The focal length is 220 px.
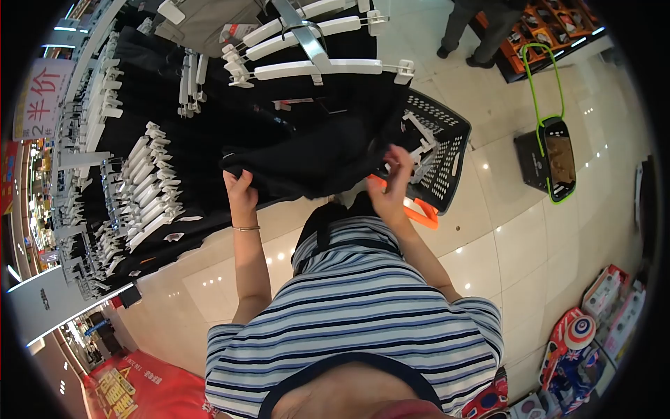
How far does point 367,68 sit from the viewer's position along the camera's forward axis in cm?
25.9

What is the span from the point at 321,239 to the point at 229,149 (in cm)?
28.0

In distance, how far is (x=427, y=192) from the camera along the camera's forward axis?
1028mm

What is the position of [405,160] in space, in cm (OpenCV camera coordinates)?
(12.2, -8.0, 32.6)

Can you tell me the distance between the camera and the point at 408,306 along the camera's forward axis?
0.715 feet

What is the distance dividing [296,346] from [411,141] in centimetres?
116.5

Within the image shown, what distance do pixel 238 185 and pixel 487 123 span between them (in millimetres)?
1635

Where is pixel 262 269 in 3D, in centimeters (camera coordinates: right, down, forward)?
(-13.9, 12.4, 41.9)

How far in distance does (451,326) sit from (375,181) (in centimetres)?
23.0

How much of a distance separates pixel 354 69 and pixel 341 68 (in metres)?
0.018

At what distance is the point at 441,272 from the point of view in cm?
38.3

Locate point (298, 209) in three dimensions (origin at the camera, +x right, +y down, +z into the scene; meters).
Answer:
(-0.232, -0.003, 1.574)

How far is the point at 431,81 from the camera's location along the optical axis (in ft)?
3.955

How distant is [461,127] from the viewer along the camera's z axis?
32.01 inches

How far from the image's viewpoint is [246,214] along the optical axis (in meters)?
0.361

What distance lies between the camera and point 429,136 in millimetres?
1088

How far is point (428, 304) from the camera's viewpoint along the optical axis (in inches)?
8.48
